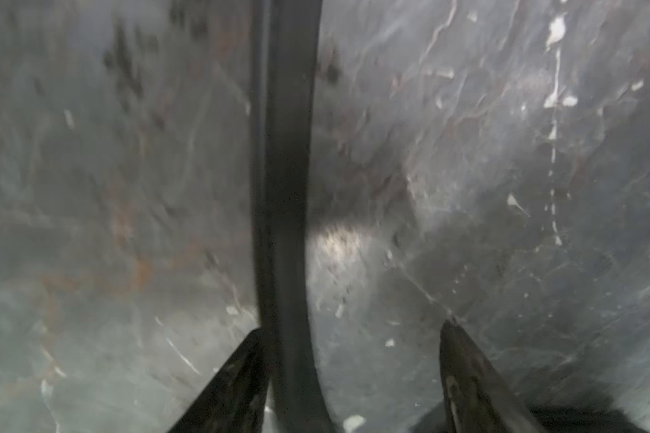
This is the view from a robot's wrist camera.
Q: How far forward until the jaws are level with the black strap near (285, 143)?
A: 0.017 metres
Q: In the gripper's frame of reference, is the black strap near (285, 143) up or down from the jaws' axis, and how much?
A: 0.056 metres up
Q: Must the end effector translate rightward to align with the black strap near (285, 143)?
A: No
